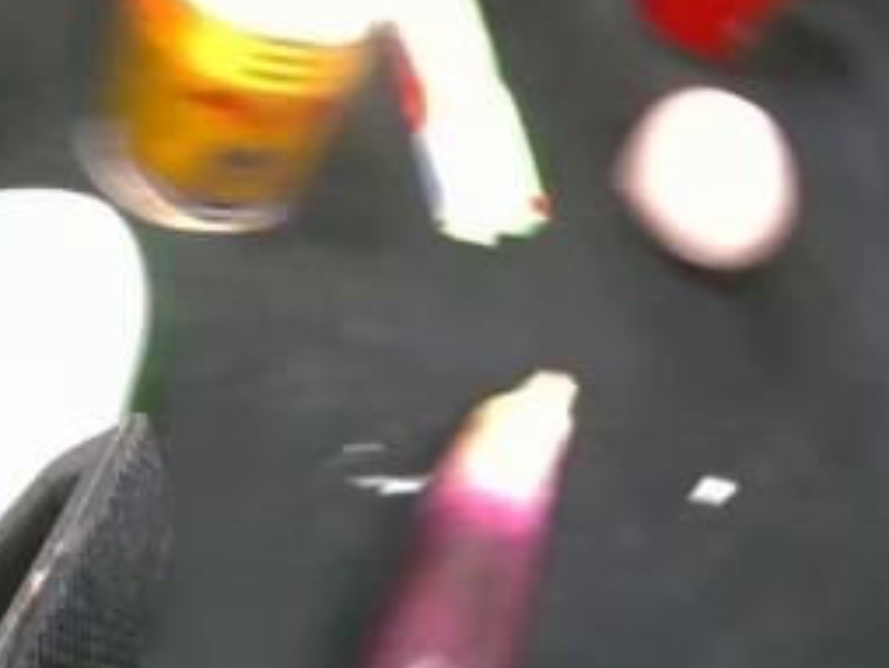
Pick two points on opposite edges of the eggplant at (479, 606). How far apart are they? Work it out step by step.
Real span: about 3.8 cm
Edges: (400, 583), (527, 621)
Apparent span = sqrt((527 - 400)^2 + (621 - 583)^2) = 133 px
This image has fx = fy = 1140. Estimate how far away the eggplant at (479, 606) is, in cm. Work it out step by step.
Depth = focal length * real span / apparent span = 1140 * 3.8 / 133 = 32.6 cm
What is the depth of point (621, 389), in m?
0.42
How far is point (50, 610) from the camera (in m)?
0.09
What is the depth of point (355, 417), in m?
0.36
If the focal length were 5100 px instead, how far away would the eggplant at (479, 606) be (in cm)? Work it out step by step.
Depth = focal length * real span / apparent span = 5100 * 3.8 / 133 = 145.7 cm
